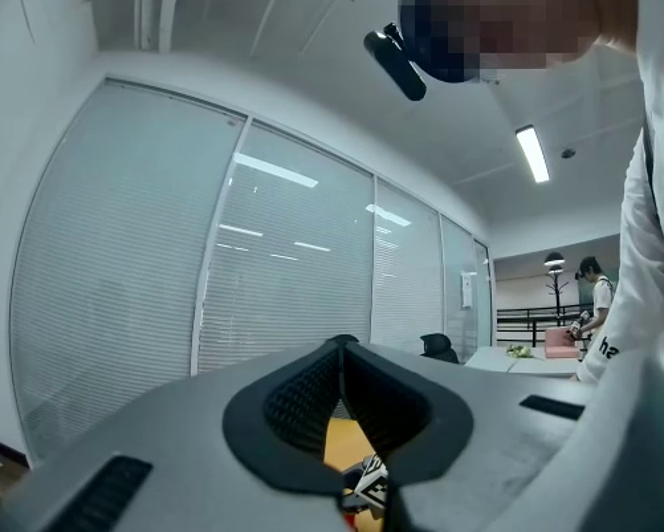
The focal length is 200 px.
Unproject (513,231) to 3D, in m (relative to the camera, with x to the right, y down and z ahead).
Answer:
(3.420, -0.582, 2.919)

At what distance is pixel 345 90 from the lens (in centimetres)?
158.4

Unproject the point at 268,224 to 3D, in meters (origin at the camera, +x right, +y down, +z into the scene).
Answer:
(-0.367, -0.233, 1.109)

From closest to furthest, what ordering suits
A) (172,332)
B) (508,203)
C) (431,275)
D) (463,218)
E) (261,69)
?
1. (172,332)
2. (261,69)
3. (431,275)
4. (463,218)
5. (508,203)

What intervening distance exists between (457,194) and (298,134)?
2.611 m

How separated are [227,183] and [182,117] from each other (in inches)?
21.14

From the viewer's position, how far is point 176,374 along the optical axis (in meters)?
0.792

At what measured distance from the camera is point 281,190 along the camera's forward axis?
1166 mm

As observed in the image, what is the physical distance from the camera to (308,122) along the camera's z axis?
1.320m

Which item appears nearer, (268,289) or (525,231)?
(268,289)

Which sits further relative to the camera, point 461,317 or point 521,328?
point 521,328

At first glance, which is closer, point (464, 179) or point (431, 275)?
point (431, 275)

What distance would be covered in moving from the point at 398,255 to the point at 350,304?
648 mm

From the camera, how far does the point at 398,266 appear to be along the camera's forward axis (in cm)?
165.6

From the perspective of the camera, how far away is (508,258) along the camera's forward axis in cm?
302.9

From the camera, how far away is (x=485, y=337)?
2.699m

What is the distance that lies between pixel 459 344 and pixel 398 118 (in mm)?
2925

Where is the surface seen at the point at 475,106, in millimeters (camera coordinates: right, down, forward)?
(1733, -1902, 1645)

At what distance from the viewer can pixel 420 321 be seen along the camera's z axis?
1.752m

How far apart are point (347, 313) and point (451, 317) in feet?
4.884

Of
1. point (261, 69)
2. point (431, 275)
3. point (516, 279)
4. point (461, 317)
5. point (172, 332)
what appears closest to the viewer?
point (172, 332)

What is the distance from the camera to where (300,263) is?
119.3cm

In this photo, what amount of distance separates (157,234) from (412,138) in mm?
2760
